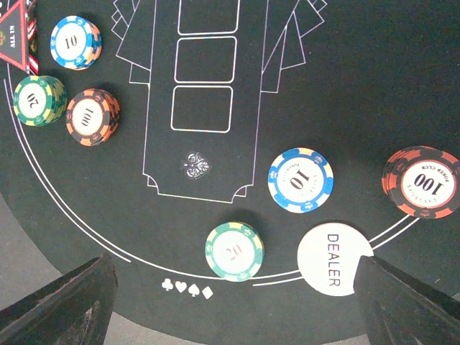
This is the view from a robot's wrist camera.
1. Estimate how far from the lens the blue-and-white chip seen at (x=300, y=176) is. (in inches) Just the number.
6.9
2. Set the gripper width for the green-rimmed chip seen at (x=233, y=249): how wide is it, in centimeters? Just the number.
4.0
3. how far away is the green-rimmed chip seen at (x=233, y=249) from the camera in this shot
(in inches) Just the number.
7.3
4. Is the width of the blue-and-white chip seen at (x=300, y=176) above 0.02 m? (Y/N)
Y
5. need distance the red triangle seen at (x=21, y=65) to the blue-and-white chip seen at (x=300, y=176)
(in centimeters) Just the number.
24.4
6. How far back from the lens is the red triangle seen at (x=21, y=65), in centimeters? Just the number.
23.4
